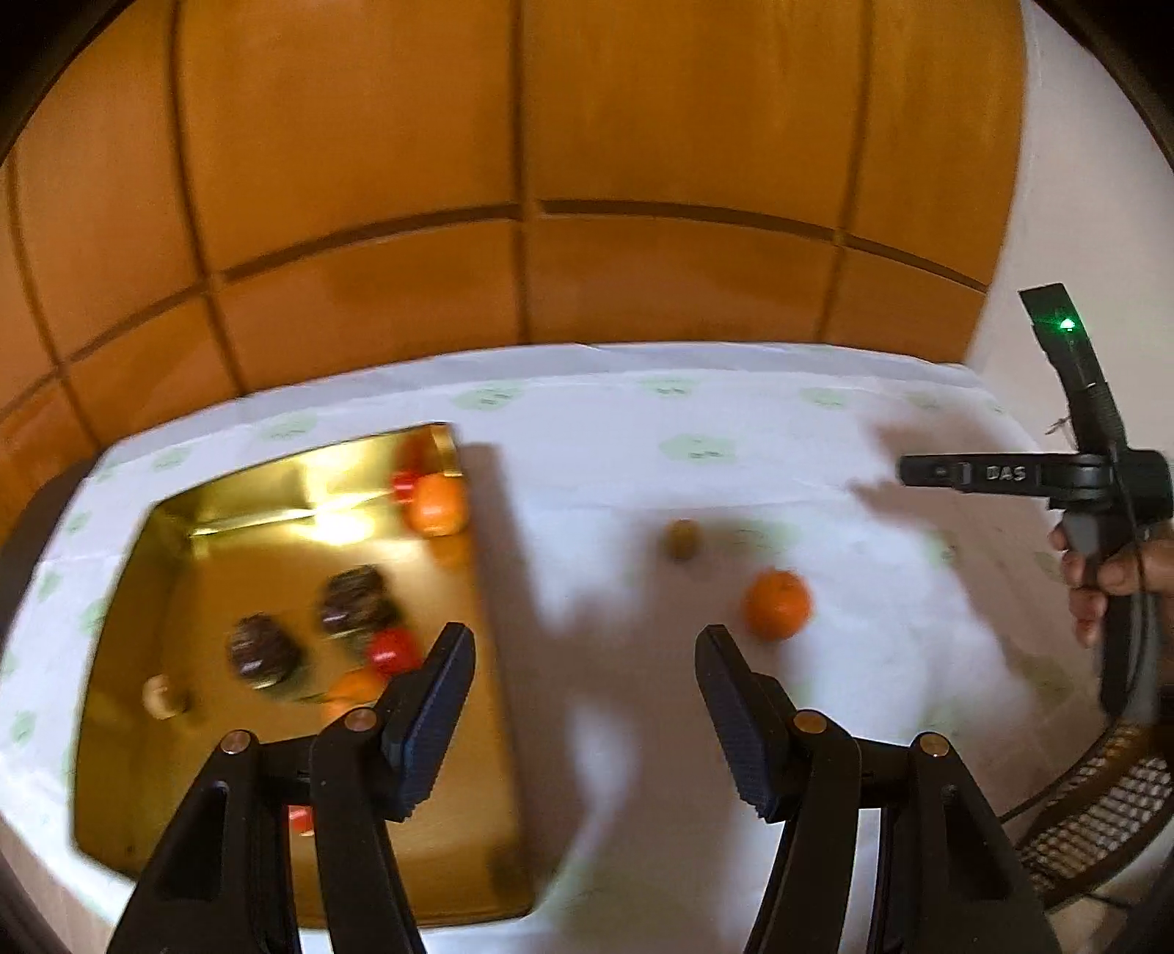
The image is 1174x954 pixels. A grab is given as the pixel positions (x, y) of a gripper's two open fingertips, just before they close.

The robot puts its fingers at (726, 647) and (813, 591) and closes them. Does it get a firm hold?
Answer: Yes

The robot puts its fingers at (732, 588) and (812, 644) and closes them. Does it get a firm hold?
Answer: Yes

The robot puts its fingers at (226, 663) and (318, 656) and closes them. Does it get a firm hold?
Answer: Yes

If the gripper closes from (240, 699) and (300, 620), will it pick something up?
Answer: Yes

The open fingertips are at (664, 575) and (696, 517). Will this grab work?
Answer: Yes

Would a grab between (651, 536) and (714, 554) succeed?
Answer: Yes

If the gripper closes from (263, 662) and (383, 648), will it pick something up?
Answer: No

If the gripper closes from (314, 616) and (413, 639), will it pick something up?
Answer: Yes

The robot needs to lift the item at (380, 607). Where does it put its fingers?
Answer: [[306, 629], [432, 609]]

